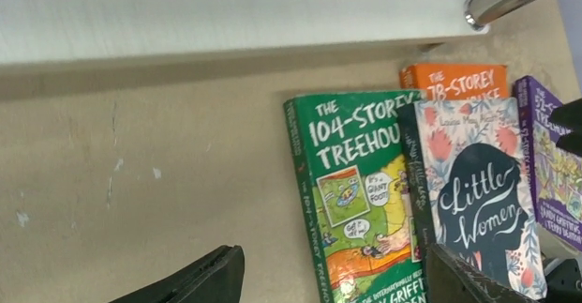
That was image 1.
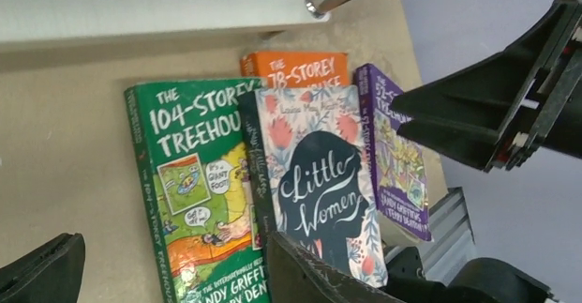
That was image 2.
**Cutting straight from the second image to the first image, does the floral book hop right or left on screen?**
right

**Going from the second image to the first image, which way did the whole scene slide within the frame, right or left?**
right

